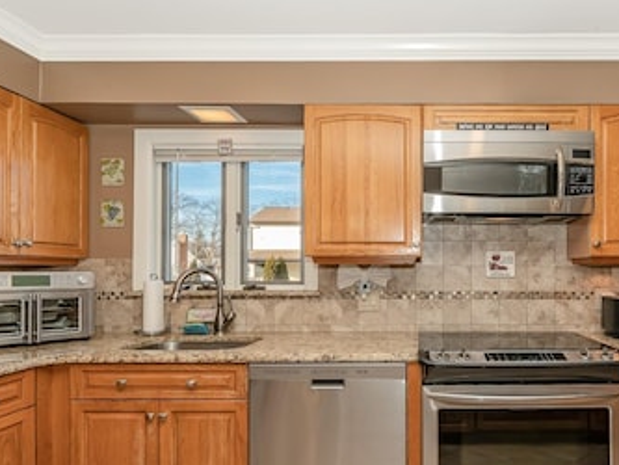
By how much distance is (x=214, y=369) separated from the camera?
7.62 ft

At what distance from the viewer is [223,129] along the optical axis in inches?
124

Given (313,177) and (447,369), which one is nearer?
(447,369)

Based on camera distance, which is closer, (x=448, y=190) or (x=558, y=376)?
(x=558, y=376)

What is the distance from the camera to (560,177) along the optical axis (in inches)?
87.0

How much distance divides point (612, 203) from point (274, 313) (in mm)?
1974

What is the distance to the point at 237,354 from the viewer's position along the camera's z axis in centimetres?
231

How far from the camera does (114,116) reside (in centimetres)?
307

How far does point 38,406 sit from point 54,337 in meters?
0.44

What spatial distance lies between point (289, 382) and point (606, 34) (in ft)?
7.29

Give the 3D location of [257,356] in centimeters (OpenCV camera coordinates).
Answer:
(-21, 56, 227)

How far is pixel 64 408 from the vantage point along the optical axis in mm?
2442

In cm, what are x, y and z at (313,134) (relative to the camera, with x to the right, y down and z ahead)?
(5, -49, 262)

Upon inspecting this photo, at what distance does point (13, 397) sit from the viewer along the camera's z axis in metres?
2.28

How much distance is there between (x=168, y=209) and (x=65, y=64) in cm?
87

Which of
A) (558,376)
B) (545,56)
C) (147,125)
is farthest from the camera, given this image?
(147,125)

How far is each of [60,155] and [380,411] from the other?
2.19 m

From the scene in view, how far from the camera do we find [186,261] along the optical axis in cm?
322

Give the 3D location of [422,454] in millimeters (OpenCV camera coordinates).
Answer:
(499, 980, 2024)

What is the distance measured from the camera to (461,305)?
2.73 meters

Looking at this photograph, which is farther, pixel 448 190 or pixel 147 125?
pixel 147 125

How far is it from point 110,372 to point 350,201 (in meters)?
1.35

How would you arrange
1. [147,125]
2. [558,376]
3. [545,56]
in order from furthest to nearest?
[147,125] → [545,56] → [558,376]
